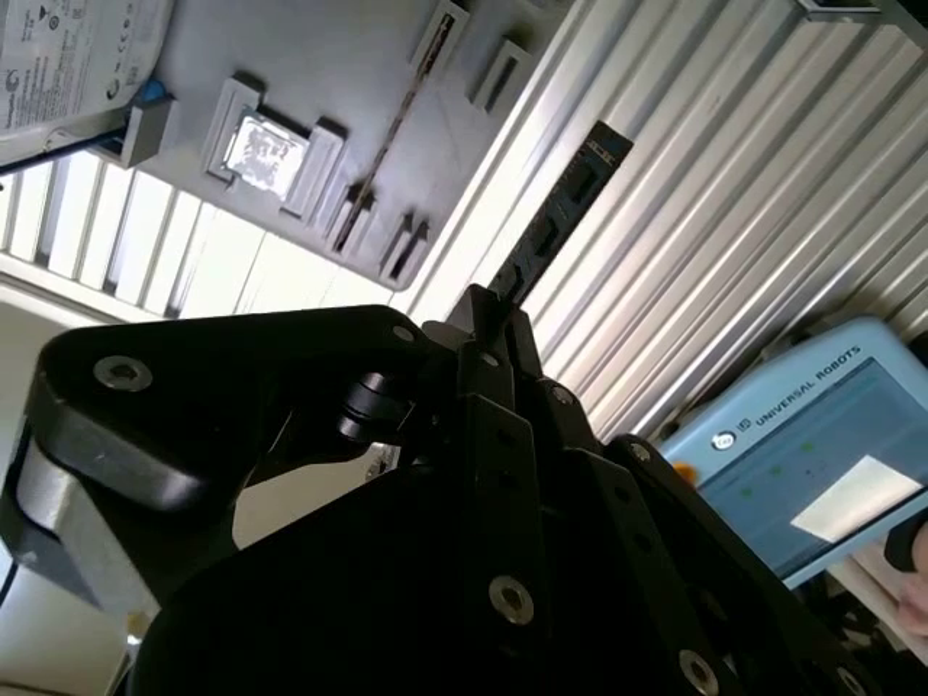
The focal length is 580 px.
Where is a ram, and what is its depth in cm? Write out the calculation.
Location: (560, 219)
Endpoints: (506, 297), (615, 133)
Apparent size = sqrt((615 - 506)^2 + (297 - 133)^2) = 197 px
Actual size: about 4.8 cm
Distance from the camera = focal length * actual size / apparent size = 580 * 4.8 / 197 = 14.1 cm
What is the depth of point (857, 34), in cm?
30.5
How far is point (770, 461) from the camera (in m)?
0.421
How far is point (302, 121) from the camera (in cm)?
30.9
